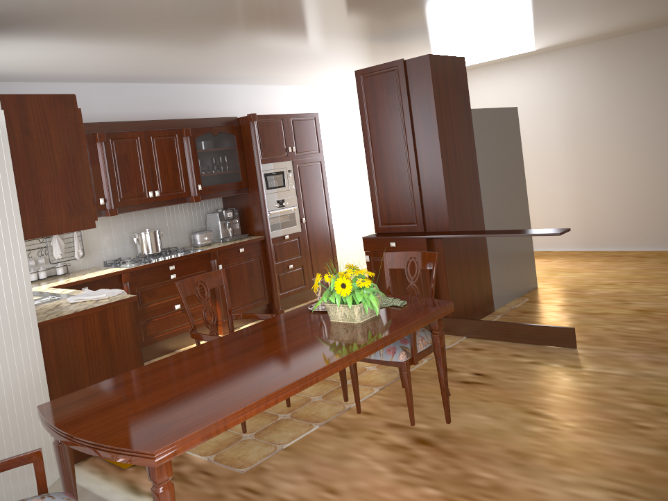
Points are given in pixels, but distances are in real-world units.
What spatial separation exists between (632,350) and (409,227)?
1845mm

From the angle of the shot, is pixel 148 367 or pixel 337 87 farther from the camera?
pixel 337 87

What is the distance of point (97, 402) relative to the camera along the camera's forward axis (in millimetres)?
2118

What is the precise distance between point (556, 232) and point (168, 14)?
2822mm

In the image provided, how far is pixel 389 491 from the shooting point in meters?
2.80

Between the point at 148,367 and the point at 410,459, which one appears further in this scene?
the point at 410,459

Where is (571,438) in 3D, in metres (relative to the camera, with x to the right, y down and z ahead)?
(1.14, 0.90, 3.04)

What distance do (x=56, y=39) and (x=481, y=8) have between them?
2.96 m

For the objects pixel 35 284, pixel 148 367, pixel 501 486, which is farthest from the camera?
pixel 35 284

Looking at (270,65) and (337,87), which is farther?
(337,87)

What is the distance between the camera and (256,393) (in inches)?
78.9

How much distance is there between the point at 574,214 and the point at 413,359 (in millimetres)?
5362

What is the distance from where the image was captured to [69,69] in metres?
4.68

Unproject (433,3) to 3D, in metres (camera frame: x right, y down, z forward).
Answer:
(0.69, -1.69, 4.08)

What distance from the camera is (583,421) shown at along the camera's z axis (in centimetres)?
319

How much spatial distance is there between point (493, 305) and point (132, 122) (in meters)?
3.49

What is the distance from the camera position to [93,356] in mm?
3551

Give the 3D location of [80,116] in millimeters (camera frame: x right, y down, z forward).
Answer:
(-1464, -773, 3480)

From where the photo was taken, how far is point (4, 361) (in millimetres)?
3003

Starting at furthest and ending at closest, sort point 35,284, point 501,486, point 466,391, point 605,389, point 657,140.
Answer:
1. point 657,140
2. point 35,284
3. point 466,391
4. point 605,389
5. point 501,486

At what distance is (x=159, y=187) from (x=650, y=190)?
534 centimetres

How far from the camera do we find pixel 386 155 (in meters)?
5.05

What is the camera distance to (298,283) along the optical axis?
6.55 metres
